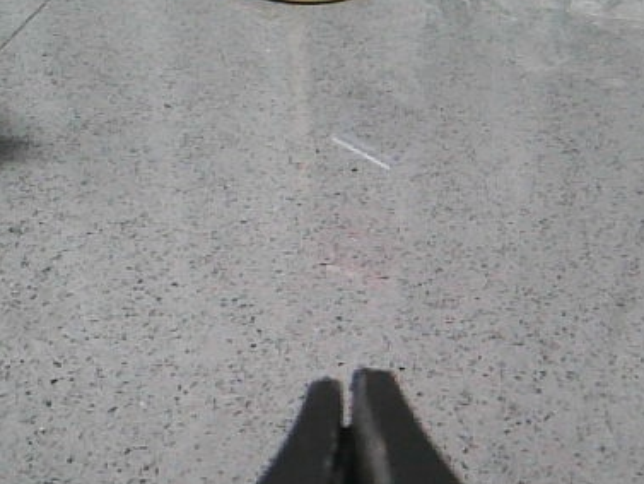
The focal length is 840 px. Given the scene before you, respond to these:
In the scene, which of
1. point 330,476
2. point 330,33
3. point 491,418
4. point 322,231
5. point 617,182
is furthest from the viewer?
point 330,33

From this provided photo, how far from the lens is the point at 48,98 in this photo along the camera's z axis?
498mm

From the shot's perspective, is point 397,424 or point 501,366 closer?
point 397,424

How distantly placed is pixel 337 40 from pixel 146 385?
332 mm

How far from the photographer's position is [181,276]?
36.9 centimetres

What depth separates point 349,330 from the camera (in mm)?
343

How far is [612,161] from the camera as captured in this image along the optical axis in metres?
0.454

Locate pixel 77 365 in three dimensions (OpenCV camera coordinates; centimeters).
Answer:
(-9.3, 4.7, 32.6)

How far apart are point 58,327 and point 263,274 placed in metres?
0.087

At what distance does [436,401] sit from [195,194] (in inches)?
6.74

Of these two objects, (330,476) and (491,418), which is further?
(491,418)

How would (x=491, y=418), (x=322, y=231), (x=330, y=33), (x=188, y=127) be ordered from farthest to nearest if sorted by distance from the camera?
(x=330, y=33), (x=188, y=127), (x=322, y=231), (x=491, y=418)

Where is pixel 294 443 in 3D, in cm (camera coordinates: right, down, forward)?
(-0.3, 2.2, 9.4)

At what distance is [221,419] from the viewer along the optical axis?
0.306 meters

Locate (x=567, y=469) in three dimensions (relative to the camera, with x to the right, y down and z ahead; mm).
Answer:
(84, 78, 290)

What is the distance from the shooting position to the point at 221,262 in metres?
0.377

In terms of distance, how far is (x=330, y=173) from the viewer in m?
0.439

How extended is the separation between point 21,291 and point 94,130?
137 millimetres

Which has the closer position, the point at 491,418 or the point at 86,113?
the point at 491,418

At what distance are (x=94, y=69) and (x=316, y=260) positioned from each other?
23.7 centimetres

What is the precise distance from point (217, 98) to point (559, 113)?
0.205 metres

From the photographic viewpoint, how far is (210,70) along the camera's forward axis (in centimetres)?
53.3

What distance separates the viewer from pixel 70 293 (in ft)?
1.180
